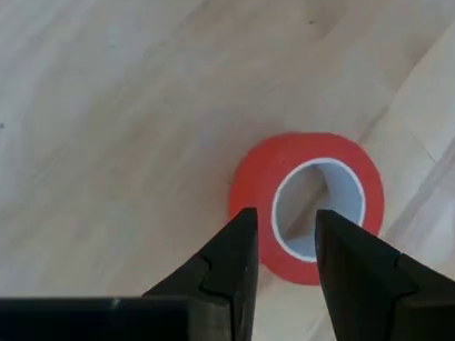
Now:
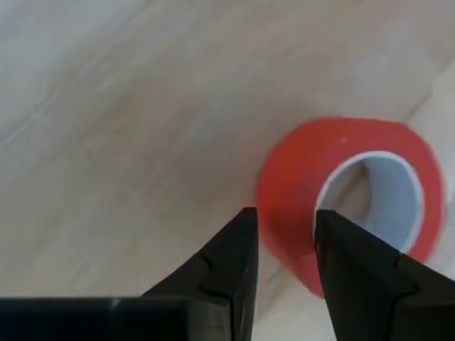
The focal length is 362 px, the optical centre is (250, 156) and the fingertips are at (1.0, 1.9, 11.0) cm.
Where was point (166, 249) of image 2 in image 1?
[165, 246]
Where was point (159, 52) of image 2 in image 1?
[163, 90]
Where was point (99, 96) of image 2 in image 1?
[118, 125]
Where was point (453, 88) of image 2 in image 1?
[407, 103]
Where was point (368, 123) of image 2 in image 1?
[315, 136]
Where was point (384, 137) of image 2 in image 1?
[327, 146]
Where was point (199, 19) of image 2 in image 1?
[194, 62]
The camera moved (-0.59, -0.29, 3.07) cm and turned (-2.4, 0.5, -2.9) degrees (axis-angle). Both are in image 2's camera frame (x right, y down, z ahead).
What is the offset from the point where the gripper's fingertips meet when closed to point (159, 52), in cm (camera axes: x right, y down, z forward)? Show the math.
In image 1: (163, 90)
Lens distortion: small, but there's too little parallax to triangulate reliably
Depth by eye ≈ 10.6 cm
Right of the camera = (x - centre x) · depth / focal length = (159 - 250) · 10.6 / 362 = -2.7 cm
Down from the camera = (y - centre y) · depth / focal length = (52 - 156) · 10.6 / 362 = -3.0 cm
From the fingertips = (right, down, depth) - fingertips = (-2.7, -3.0, 10.6) - (1.0, 1.9, 11.0) = (-3.7, -4.9, -0.4) cm
Is that point where the fingertips would close? no
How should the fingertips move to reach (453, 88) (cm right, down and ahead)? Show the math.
In image 1: (407, 103)
Lens distortion: small
Corrected for the turn = (407, 103) rotated by (2.4, -0.5, 2.9) degrees = (407, 96)
Disparity in x = 407 - 453 = -46 px
Pixels from centre = 407 - 250 = 157 px
Depth = (focal length · move right - pixels from centre · move ahead) / disparity = (362 · (-0.59) - 157 · 3.07) / (-46) = (-213.58 - 481.99) / (-46) = -695.57 / (-46) = 15.1 cm
Right of the camera = (x - centre x) · depth / focal length = (453 - 250) · 15.1 / 362 = 8.5 cm
Down from the camera = (y - centre y) · depth / focal length = (88 - 156) · 15.1 / 362 = -2.8 cm
From the fingertips = (right, down, depth) - fingertips = (8.5, -2.8, 15.1) - (1.0, 1.9, 11.0) = (7.5, -4.7, 4.1) cm
Is that point where the fingertips would close? no
